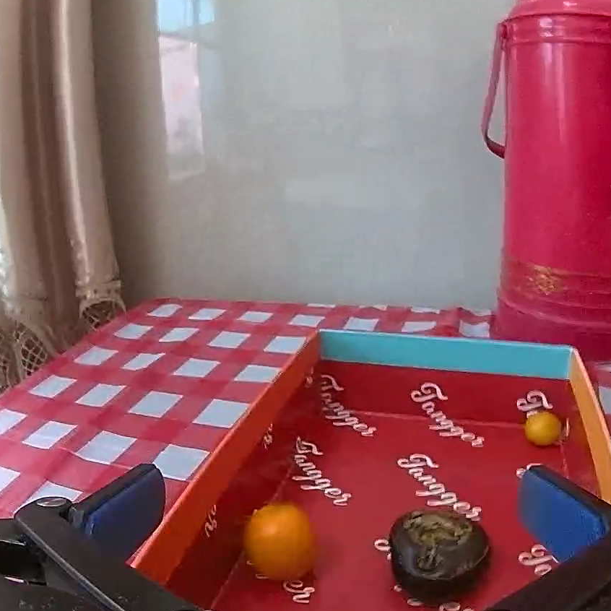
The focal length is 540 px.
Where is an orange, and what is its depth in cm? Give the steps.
Location: (277, 536)
Edges: (243, 541), (315, 541)
Size in pixels = 315 - 243 = 72 px
True size: about 3.1 cm
Depth = focal length * true size / size in pixels = 540 * 3.1 / 72 = 23.2 cm
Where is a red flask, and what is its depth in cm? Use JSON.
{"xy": [578, 50], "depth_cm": 33.1}
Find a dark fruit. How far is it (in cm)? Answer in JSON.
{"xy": [438, 549], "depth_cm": 20.5}
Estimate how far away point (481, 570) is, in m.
0.203
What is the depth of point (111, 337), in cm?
50.6
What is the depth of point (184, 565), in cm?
18.6
